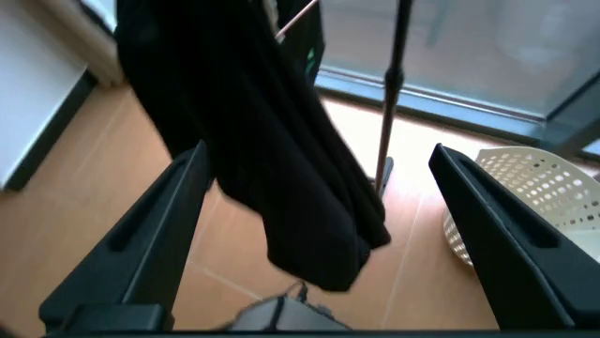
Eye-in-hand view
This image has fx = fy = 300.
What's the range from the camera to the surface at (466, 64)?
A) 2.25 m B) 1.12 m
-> B
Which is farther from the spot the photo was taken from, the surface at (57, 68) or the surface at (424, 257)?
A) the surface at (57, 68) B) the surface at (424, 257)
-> A
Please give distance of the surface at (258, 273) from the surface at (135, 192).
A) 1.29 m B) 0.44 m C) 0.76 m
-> C
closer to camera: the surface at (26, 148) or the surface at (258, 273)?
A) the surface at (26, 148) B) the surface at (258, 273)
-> B
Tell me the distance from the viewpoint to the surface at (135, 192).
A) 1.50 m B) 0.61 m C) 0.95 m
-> A
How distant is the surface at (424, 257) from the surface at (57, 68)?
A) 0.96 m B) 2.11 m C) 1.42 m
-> B
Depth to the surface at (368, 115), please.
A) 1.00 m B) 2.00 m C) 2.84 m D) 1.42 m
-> D
